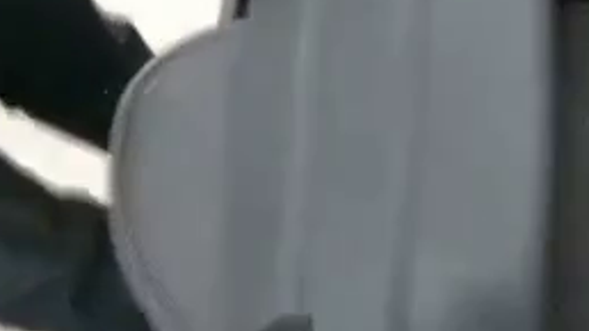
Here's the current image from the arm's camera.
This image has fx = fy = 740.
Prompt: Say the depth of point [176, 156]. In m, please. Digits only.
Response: 0.217

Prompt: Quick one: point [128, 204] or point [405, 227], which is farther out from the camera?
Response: point [128, 204]

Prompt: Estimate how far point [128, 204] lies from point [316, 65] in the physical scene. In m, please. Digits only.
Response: 0.082

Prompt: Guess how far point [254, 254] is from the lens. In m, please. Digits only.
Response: 0.181

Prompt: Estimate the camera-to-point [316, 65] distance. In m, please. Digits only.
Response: 0.172

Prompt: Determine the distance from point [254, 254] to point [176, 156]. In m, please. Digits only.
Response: 0.049

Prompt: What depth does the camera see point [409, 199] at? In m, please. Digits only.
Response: 0.145

